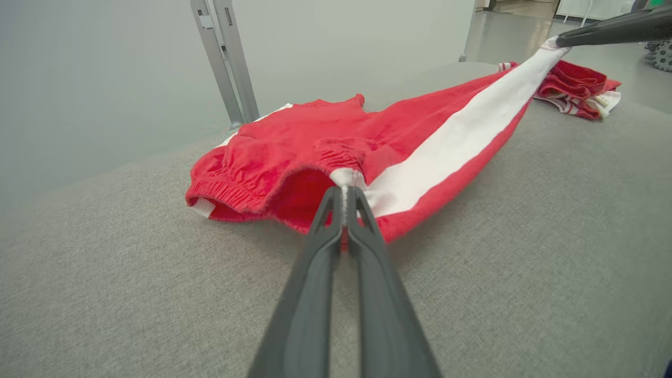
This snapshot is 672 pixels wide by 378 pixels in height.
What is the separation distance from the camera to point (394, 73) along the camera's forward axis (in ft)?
3.019

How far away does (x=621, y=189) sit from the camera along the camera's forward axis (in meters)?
0.255

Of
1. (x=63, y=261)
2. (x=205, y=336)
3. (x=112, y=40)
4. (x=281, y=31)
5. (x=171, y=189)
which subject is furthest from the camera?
(x=281, y=31)

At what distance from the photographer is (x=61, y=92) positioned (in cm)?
46.2

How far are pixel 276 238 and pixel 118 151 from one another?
22.98 inches

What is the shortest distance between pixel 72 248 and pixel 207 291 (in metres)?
0.152

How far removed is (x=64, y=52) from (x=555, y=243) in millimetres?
778

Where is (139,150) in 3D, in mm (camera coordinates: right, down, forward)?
(-467, -72, 593)

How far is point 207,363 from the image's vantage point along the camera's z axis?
15.0 cm

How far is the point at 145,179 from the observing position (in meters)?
0.295

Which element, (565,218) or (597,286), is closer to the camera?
(597,286)

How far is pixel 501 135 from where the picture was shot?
0.201m

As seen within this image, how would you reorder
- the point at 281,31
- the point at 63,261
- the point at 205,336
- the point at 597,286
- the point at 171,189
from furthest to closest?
the point at 281,31 > the point at 171,189 > the point at 63,261 > the point at 597,286 > the point at 205,336

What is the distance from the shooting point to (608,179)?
0.264m

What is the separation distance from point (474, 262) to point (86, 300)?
0.969ft

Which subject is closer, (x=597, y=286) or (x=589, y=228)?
(x=597, y=286)

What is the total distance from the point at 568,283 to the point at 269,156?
0.840ft

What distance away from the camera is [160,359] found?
15.1cm

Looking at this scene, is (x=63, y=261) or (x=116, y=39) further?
(x=116, y=39)

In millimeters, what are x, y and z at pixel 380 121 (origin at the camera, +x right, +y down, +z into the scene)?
(50, -68, 290)

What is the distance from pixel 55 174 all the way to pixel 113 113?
0.600 feet

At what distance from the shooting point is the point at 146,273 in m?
0.195

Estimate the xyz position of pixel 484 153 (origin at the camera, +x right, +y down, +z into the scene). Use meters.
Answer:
(0.109, -0.020, 0.188)
